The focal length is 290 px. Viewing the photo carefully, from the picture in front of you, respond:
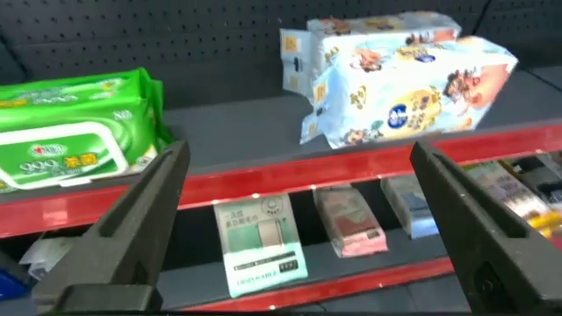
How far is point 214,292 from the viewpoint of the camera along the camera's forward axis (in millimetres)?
606

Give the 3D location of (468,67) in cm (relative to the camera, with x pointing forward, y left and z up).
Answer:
(32.4, -21.1, 10.6)

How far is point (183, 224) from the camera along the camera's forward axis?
0.732 meters

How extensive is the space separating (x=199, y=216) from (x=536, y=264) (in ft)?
2.430

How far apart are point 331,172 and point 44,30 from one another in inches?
19.83

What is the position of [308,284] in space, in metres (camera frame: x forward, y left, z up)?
(0.634, -0.062, -0.270)

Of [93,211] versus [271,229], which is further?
[271,229]

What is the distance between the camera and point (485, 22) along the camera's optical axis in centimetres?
62.7

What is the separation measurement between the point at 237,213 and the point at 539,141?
1.751 ft

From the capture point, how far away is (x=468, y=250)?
0.292 feet

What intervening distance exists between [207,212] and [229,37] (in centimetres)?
44.3

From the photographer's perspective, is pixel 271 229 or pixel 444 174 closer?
pixel 444 174

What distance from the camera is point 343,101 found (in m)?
0.312

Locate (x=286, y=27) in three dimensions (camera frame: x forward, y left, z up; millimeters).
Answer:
(529, -12, 244)

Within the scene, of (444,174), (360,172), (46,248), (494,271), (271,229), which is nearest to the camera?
(494,271)

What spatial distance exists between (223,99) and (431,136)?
30.1 cm

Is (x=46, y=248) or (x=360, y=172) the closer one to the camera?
(x=360, y=172)

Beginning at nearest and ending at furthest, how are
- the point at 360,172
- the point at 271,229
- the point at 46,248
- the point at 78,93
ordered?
the point at 78,93
the point at 360,172
the point at 46,248
the point at 271,229

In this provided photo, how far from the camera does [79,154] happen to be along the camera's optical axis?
0.284 metres

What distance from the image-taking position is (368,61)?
0.322m

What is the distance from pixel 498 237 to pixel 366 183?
0.784 meters

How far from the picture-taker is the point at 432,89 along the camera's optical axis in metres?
0.330

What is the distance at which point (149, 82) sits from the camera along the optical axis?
11.30 inches
